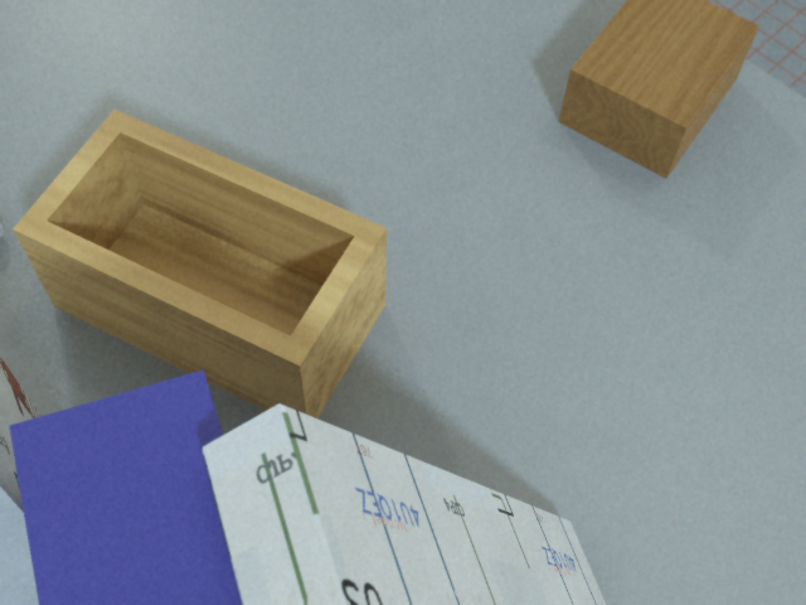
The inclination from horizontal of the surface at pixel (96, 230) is 90°.
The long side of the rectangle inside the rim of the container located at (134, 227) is 7.0 cm.
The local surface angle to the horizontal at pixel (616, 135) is 90°.
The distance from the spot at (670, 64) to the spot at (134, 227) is 16.3 cm.
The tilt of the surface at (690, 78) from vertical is 90°.
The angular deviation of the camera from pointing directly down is 30°.
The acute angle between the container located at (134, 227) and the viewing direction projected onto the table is 65°.
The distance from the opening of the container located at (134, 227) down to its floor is 3.3 cm.
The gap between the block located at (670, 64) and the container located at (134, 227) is 8.6 cm.
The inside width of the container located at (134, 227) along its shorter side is 3.2 cm.
